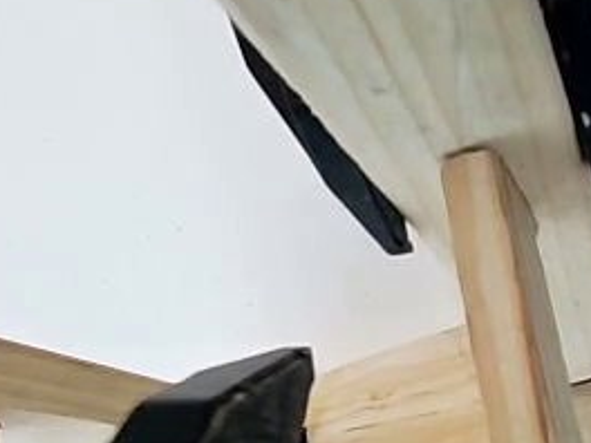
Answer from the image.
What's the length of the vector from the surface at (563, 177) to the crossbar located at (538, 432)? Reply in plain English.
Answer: My estimate is 49 mm.
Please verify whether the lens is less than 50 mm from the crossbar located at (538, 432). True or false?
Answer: false
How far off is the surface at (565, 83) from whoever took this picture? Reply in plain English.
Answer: It's about 115 mm away.
